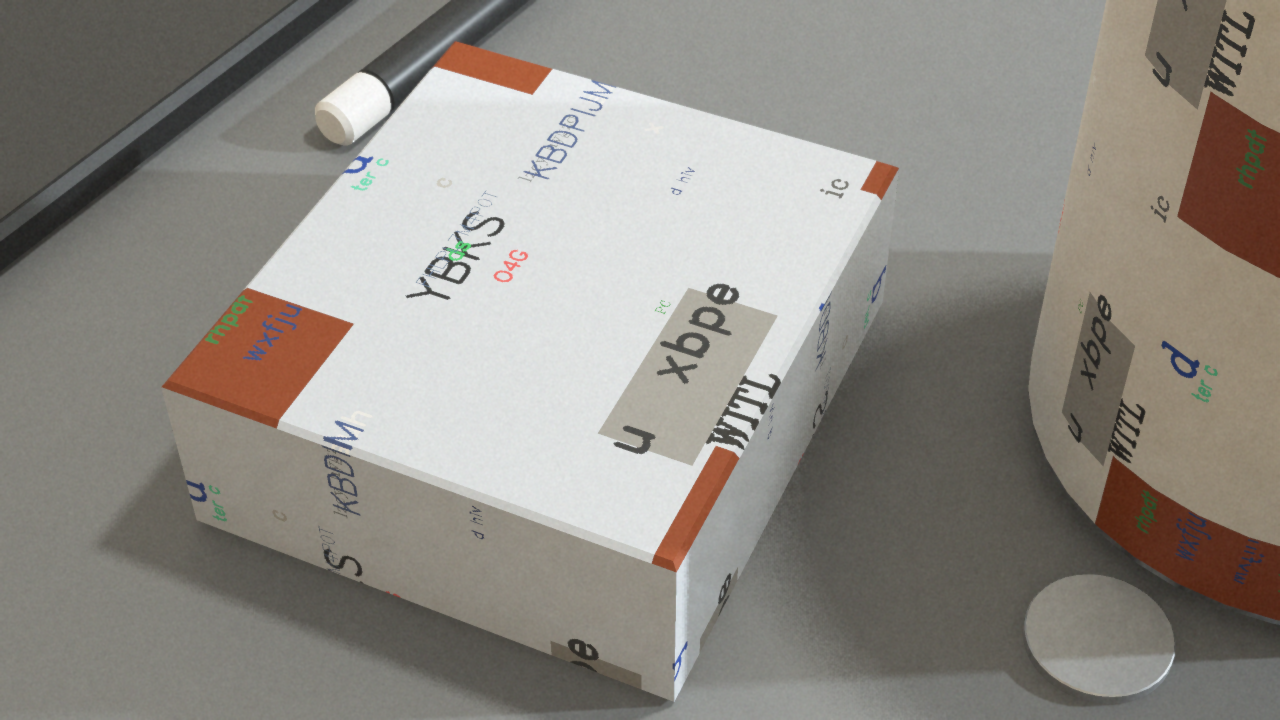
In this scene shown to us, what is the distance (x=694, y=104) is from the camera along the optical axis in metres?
0.33

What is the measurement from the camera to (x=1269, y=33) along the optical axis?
0.637ft

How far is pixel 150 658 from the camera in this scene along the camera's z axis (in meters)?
0.25

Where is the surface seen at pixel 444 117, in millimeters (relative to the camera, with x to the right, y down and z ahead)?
(-28, -35, 279)

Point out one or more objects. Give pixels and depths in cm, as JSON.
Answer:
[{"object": "coin", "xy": [1099, 639], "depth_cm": 24.8}]

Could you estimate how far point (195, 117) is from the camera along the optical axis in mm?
320

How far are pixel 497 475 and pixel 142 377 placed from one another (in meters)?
0.08

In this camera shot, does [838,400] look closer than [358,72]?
Yes

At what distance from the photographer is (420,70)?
32.3 cm

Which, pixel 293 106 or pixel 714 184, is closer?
pixel 714 184

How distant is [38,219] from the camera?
0.979 feet

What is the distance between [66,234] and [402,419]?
0.09 meters

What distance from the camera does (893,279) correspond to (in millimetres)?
296

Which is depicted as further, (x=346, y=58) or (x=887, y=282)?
(x=346, y=58)

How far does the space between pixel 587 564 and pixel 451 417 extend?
0.085 ft

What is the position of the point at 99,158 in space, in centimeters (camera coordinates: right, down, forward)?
(-8.5, -3.2, 30.5)

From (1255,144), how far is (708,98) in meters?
0.14

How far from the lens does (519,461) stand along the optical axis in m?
0.23
